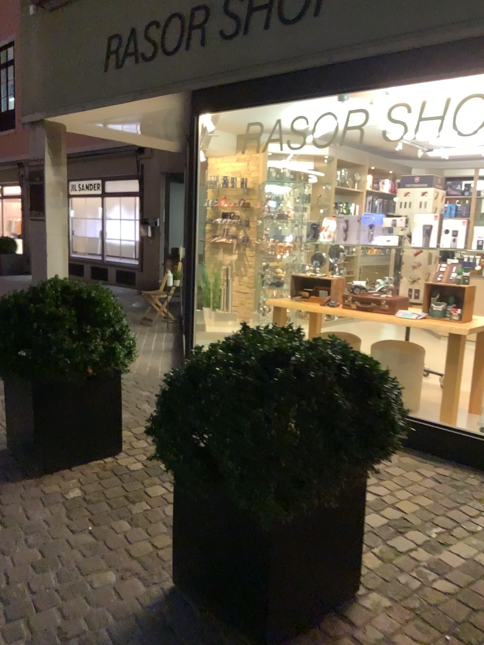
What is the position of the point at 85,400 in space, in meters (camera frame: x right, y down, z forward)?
(-0.85, 0.47, 2.93)

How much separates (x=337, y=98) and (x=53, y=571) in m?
3.08

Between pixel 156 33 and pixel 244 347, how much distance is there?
3.73 m

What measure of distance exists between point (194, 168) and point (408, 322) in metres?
2.12

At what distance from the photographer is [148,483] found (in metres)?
2.73

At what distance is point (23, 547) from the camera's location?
7.25 ft

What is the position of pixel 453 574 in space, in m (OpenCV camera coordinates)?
(0.83, 1.01, 2.09)

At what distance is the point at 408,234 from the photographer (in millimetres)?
4410

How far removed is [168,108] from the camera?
4.62 m

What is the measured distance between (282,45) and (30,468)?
122 inches

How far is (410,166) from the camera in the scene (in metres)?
4.59

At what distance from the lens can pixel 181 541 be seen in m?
1.96

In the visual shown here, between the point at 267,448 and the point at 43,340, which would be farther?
the point at 43,340

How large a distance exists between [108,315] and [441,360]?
93.0 inches

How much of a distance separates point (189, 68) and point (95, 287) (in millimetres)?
2209

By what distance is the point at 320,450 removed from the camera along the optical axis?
58.2 inches

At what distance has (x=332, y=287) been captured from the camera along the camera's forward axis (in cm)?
449

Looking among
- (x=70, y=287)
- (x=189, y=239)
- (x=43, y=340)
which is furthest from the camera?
(x=189, y=239)

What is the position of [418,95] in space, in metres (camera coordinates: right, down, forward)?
(1.06, -1.31, 3.18)

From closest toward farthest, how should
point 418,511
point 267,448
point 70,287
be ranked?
point 267,448 < point 418,511 < point 70,287

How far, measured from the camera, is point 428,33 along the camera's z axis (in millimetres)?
3010

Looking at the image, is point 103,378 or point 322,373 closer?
point 322,373

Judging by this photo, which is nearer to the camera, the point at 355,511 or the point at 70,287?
the point at 355,511
